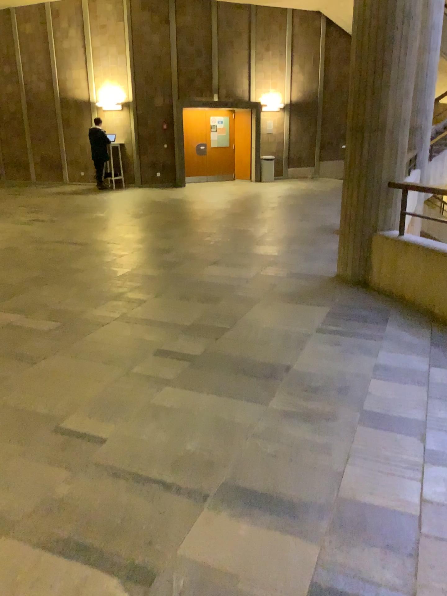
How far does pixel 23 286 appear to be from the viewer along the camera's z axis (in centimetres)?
463

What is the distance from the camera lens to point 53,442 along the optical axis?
2.28 metres

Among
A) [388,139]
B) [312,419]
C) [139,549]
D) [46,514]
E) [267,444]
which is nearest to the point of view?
[139,549]

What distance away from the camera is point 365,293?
14.5 ft

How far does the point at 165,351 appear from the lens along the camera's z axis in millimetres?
3234

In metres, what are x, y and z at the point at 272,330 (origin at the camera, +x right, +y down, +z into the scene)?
(0.36, 0.28, 3.56)

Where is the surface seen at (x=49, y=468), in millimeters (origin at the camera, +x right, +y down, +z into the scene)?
(-738, 750, 2105)

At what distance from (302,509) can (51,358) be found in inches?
76.4

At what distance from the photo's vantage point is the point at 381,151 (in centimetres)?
422

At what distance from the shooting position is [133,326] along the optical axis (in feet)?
12.0

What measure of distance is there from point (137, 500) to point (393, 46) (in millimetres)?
3861

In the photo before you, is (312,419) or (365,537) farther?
(312,419)

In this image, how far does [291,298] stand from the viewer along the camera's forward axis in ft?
13.9

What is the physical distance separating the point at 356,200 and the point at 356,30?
56.5 inches

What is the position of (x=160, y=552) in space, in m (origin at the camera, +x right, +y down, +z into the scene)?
(-0.21, 0.88, 1.67)

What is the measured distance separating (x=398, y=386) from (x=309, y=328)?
0.95 metres

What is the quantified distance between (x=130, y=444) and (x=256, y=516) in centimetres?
72

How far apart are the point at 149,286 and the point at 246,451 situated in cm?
260

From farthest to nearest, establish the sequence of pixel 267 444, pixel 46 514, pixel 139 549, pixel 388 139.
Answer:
pixel 388 139 > pixel 267 444 > pixel 46 514 > pixel 139 549

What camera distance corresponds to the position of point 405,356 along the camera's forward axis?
313cm

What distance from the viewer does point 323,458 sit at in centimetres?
215

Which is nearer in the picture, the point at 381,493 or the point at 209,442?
the point at 381,493

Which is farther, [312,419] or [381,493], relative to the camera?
[312,419]
